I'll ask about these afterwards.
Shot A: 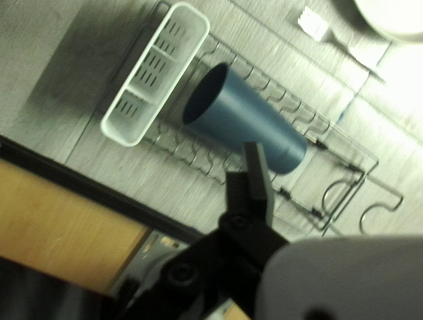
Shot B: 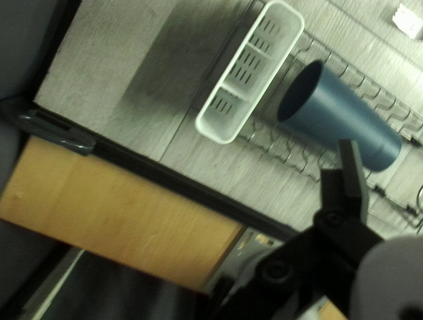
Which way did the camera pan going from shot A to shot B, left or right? left
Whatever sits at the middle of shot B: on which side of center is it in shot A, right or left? left
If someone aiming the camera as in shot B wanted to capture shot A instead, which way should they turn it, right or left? right
